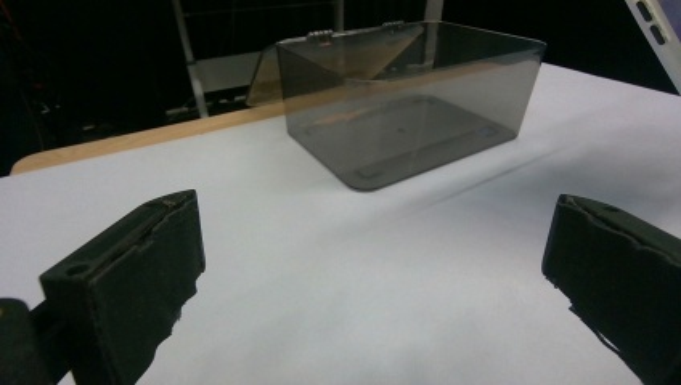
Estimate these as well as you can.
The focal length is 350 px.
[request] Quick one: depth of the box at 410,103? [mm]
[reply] I'd say 279 mm.
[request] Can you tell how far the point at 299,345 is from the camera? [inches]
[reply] It's 7.5 in away.
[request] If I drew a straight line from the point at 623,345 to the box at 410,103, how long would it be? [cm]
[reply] Somewhere around 24.0 cm.
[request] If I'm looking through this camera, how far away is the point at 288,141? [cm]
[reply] The point at 288,141 sits about 39.0 cm away.
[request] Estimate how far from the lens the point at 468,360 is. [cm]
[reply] Close to 18.2 cm.
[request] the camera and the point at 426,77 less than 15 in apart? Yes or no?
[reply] yes
